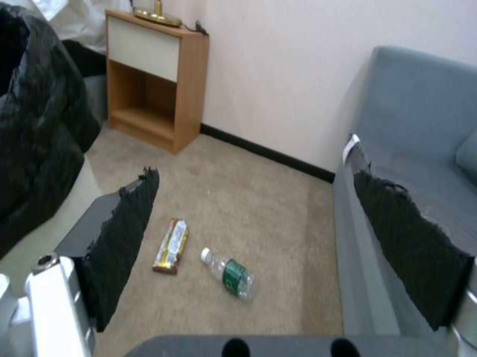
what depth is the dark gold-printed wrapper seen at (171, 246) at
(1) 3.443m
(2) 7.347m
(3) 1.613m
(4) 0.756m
4
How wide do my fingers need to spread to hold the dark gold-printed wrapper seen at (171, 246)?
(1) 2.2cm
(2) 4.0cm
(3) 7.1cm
3
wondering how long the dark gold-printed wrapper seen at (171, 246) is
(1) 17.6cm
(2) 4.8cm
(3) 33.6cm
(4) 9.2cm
1
